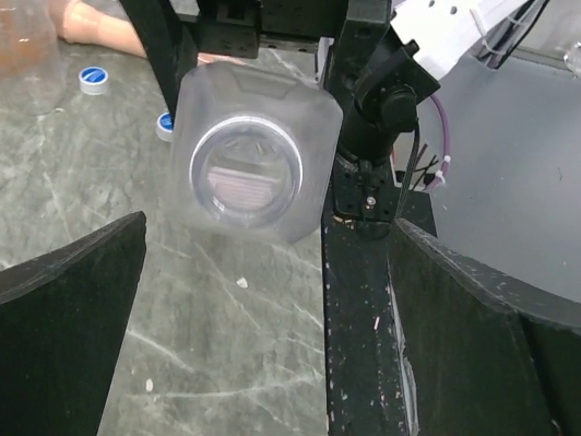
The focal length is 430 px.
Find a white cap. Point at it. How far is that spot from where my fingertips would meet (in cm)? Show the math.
Where the fingertips would meet: pixel (266, 227), depth ≈ 14.9 cm
White cap: pixel (92, 78), depth ≈ 46.2 cm
Ahead = object depth − fingertip depth = 46.2 − 14.9 = 31.3 cm
Right of the fingertips ≈ -20.2 cm
Down from the fingertips ≈ -12.5 cm
Total distance = √(ahead² + right² + down²) = √(31.3² + (-20.2)² + (-12.5)²) = 39.3 cm
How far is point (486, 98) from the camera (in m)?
0.634
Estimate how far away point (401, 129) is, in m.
0.417
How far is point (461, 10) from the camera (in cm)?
34.7
